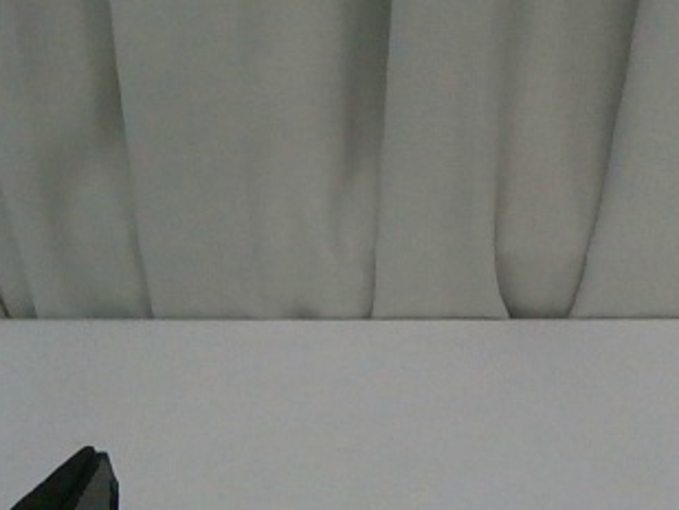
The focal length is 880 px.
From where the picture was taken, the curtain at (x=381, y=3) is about 442 mm away.
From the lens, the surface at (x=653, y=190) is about 481 mm away.
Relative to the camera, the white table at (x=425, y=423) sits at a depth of 490 mm.
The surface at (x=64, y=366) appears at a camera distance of 537 mm.
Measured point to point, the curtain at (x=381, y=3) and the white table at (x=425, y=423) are 228 mm apart.
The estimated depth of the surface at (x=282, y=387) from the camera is 518 mm.
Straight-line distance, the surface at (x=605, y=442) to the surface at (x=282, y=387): 186 mm.
